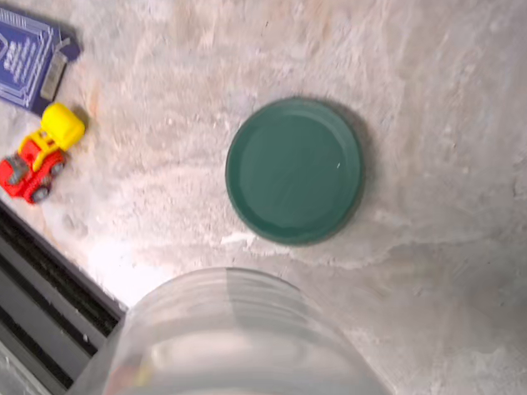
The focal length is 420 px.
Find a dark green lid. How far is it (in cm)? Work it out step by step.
Position in the image: (294, 164)
Edge pixels: (225, 171), (362, 171)
Apparent size = 362 - 225 = 137 px
Real size: about 8.1 cm
Distance from the camera = focal length * real size / apparent size = 420 * 8.1 / 137 = 24.8 cm
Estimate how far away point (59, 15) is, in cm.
32.3
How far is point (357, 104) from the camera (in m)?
0.261
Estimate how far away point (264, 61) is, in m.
0.278
